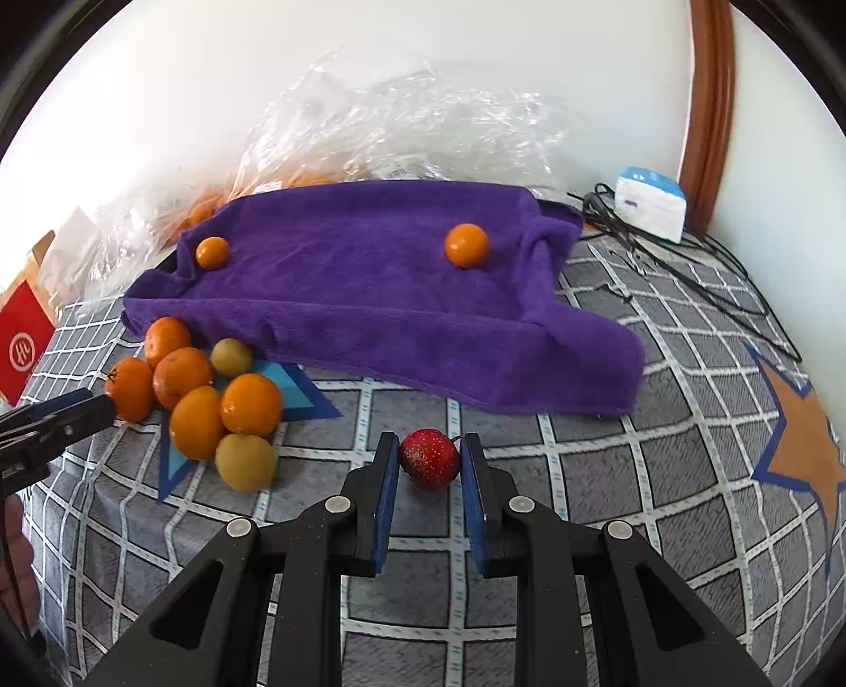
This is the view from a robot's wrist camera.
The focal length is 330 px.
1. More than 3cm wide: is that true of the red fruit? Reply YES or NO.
NO
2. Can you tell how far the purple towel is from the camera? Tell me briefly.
Depth: 22.4cm.
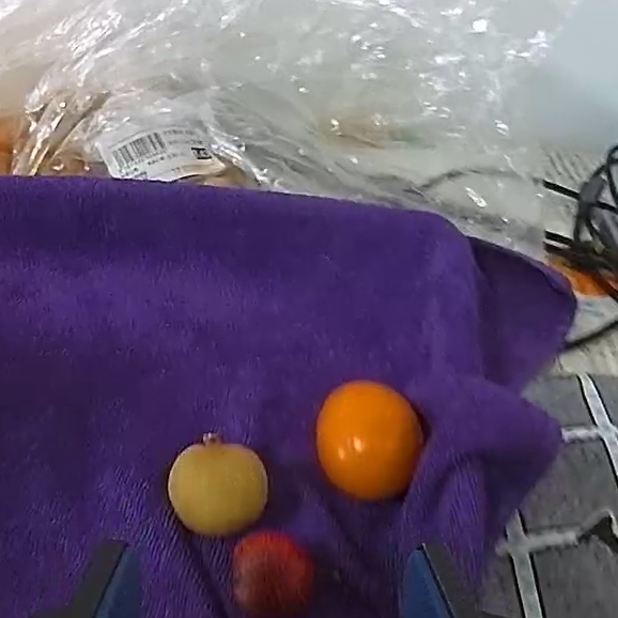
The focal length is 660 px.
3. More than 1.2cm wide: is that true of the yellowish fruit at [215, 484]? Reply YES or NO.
YES
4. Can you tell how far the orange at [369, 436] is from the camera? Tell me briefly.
Depth: 18.2cm.
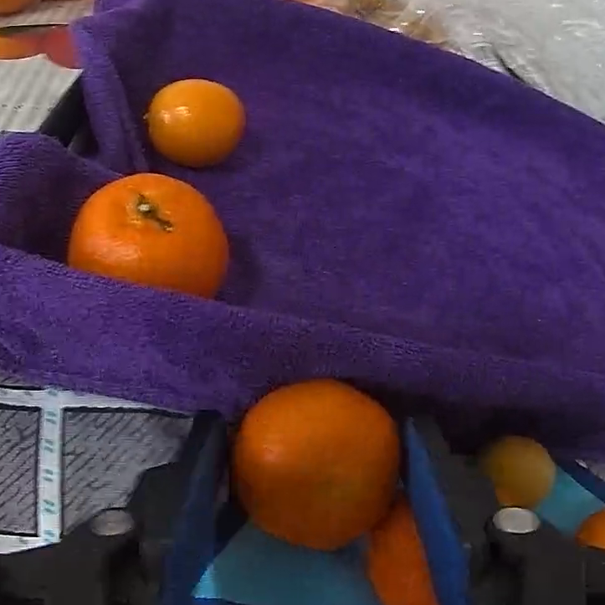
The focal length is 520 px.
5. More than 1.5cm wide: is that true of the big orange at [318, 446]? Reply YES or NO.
YES
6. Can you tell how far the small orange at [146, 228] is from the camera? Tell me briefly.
Depth: 11.4cm.
